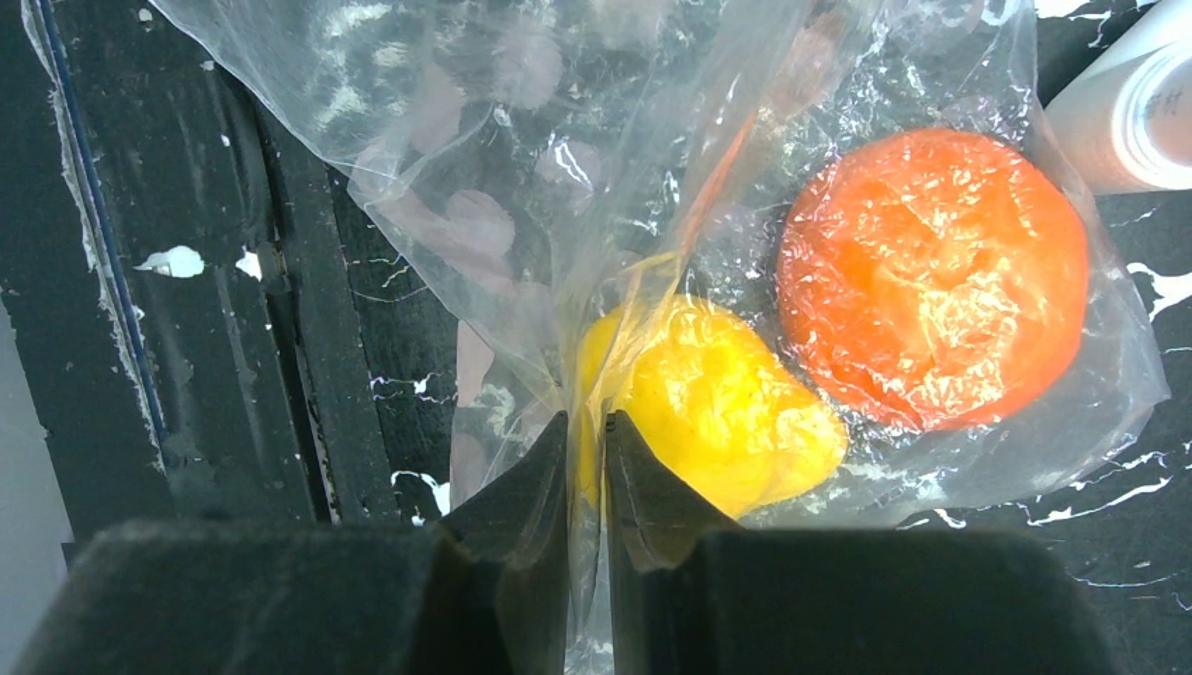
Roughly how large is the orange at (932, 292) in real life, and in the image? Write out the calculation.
Real size ≈ 8.2 cm
Endpoints: (932, 128), (932, 429)
Size in pixels = 429 - 128 = 301 px
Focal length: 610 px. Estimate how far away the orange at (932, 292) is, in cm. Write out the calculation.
Depth = focal length × real size / size in pixels = 610 × 8.2 / 301 = 16.6 cm
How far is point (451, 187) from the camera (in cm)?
21.9
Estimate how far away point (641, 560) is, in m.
0.064
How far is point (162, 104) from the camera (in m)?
0.230
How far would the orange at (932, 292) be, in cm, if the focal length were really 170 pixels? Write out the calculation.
Depth = focal length × real size / size in pixels = 170 × 8.2 / 301 = 4.6 cm
